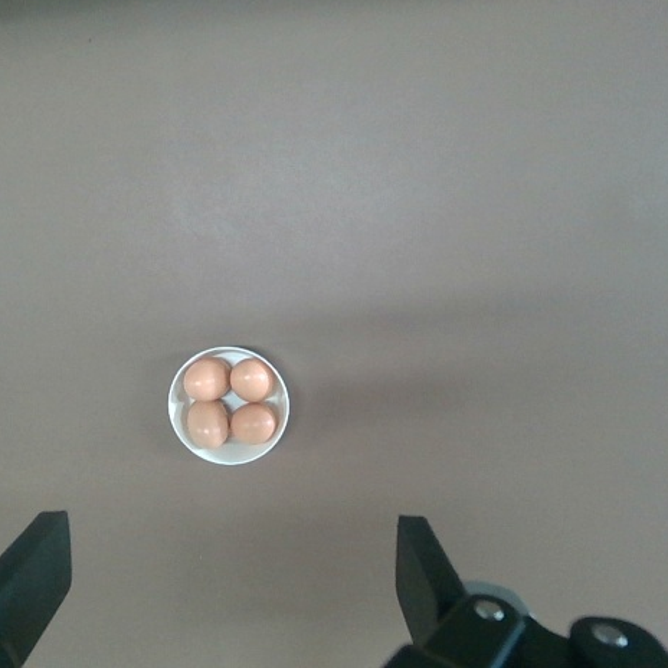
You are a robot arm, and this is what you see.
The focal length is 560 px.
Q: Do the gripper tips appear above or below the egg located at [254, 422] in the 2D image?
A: below
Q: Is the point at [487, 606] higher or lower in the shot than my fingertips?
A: lower
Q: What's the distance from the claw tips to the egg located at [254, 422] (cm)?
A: ~38.7 centimeters
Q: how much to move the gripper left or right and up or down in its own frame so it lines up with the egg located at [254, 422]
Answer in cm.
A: left by 0.7 centimeters and down by 8.1 centimeters
